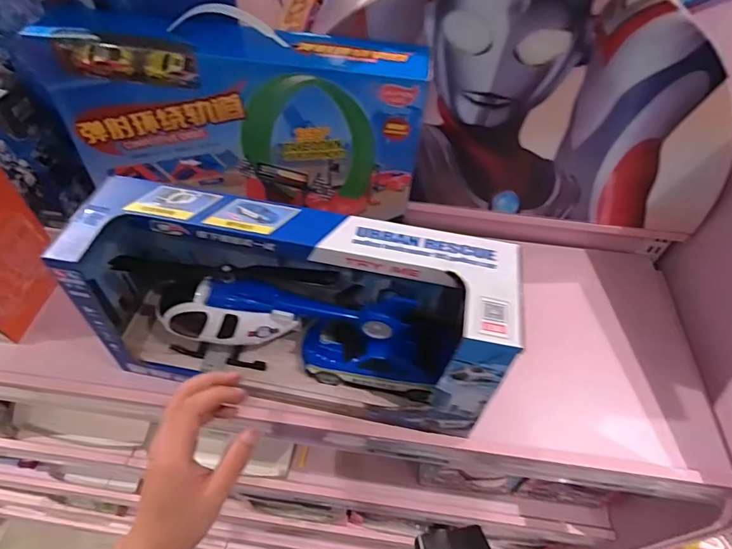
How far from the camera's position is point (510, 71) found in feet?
1.601

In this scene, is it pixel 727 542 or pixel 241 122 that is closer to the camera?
pixel 241 122

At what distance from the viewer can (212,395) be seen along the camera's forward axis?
1.239 feet

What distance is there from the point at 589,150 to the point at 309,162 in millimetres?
339

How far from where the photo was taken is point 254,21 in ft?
1.467

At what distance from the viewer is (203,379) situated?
1.283ft

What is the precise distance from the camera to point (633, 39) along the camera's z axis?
448 millimetres

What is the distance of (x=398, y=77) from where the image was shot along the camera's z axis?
439 mm

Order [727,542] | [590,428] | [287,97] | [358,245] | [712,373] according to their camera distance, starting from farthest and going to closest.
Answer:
[727,542] > [712,373] > [590,428] > [287,97] > [358,245]

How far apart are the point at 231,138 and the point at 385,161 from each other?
0.569ft

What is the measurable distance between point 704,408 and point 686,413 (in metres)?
0.025

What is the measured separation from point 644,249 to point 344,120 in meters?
0.499

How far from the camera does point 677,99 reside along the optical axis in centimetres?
48.6

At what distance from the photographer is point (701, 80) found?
466 mm

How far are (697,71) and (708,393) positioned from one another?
0.379 meters

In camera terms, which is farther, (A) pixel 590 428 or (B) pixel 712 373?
(B) pixel 712 373

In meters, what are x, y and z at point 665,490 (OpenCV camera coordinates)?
(0.321, 0.232, 0.485)

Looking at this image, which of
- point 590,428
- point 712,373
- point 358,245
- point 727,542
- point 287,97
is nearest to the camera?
point 358,245

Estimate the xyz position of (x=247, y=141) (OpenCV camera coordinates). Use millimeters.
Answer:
(-133, -148, 505)

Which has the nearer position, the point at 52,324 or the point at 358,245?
the point at 358,245

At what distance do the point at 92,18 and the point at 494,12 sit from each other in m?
0.424

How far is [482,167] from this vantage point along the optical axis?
0.589 metres

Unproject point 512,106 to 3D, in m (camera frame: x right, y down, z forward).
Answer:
(0.168, -0.193, 0.518)
